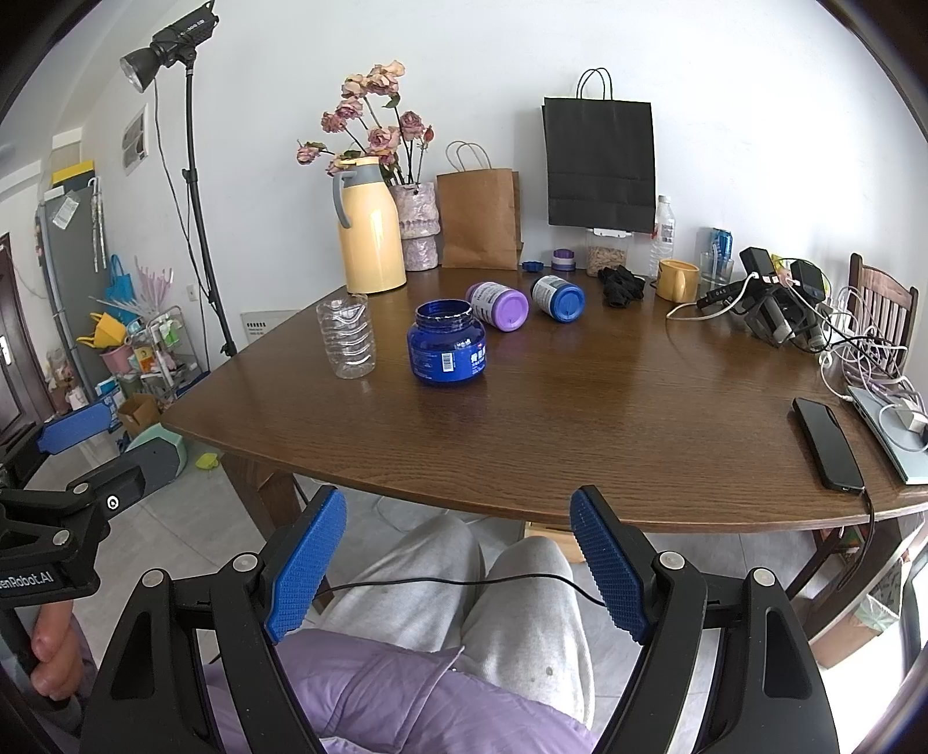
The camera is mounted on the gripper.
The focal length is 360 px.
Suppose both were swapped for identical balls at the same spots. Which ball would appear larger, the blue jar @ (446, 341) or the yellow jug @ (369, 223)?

the blue jar

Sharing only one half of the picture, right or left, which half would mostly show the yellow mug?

right

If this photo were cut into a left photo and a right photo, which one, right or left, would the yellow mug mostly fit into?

right

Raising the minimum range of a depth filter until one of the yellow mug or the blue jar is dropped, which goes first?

the blue jar

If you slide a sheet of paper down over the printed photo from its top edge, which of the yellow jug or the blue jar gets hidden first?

the yellow jug

